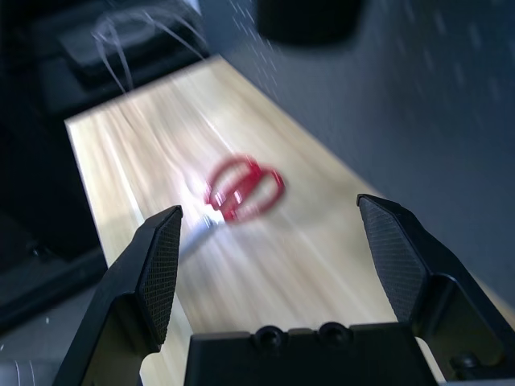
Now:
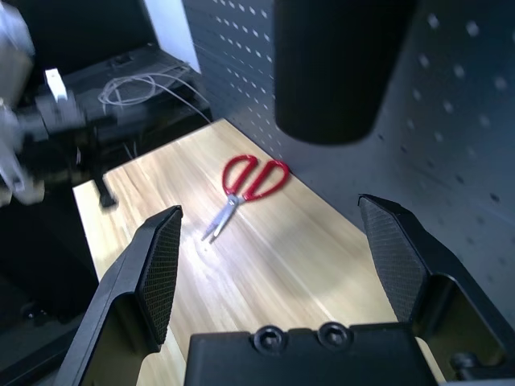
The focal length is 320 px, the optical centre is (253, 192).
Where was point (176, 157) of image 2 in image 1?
[172, 96]
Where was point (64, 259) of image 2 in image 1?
[65, 199]
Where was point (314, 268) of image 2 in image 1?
[301, 206]
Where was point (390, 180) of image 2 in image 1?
[381, 117]
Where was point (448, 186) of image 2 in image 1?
[436, 120]
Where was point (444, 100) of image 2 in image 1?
[439, 22]
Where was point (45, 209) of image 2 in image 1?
[43, 148]
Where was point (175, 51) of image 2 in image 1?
out of view
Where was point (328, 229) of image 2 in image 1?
[319, 170]
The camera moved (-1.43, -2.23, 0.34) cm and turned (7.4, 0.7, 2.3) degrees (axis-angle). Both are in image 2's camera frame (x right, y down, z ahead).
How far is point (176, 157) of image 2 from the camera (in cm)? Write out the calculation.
Same point in image 1: (172, 96)
Lens distortion: small
Without the rotation = (172, 96) rotated by (-7.4, -0.7, -2.3) degrees = (167, 143)
Parallax in y = 143 - 157 = -14 px
Pixels from centre = 143 - 192 = -49 px
Depth = (focal length * move down - pixels from centre * move ahead) / parallax = (320 * (-2.23) - (-49) * 0.34) / (-14) = (-713.6 - (-16.66)) / (-14) = -696.94 / (-14) = 49.8 cm
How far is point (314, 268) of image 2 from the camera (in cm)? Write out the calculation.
Same point in image 1: (301, 206)
Lens distortion: small
Without the rotation = (301, 206) rotated by (-7.4, -0.7, -2.3) degrees = (299, 246)
Parallax in y = 246 - 268 = -22 px
Pixels from centre = 246 - 192 = 54 px
Depth = (focal length * move down - pixels from centre * move ahead) / parallax = (320 * (-2.23) - 54 * 0.34) / (-22) = (-713.6 - 18.36) / (-22) = -731.96 / (-22) = 33.3 cm
